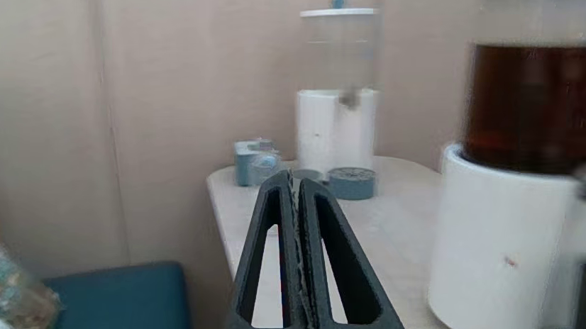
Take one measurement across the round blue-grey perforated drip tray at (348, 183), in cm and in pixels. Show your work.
True size: about 11.1 cm
Edges: (328, 183), (374, 183)
Size in pixels = 374 - 328 = 46 px
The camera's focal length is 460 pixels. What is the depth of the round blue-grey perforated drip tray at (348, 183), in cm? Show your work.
Depth = focal length * true size / size in pixels = 460 * 11.1 / 46 = 111.0 cm
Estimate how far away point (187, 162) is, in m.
1.438
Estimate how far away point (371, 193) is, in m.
1.135
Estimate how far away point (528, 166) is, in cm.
50.5
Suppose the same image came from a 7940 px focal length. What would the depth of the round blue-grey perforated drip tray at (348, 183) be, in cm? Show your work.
Depth = focal length * true size / size in pixels = 7940 * 11.1 / 46 = 1916.0 cm
